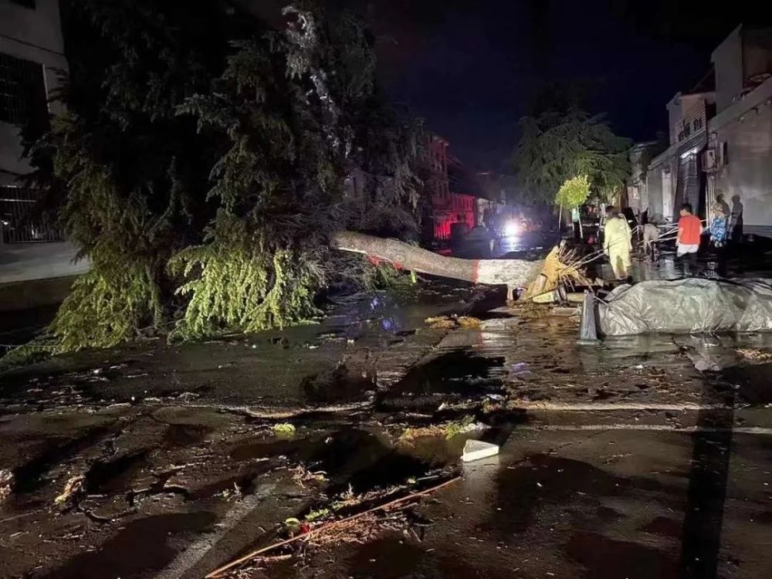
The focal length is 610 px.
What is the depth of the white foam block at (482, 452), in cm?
444.5
